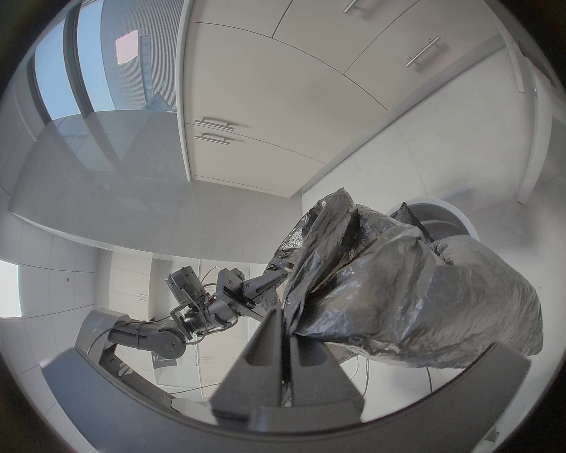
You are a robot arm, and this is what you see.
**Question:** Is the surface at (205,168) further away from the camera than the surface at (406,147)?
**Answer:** yes

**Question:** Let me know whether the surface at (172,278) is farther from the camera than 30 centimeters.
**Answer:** no

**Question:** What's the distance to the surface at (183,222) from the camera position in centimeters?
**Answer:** 72.2 centimeters

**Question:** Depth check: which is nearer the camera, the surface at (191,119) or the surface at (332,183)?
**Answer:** the surface at (191,119)

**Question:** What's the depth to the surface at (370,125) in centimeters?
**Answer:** 45.3 centimeters

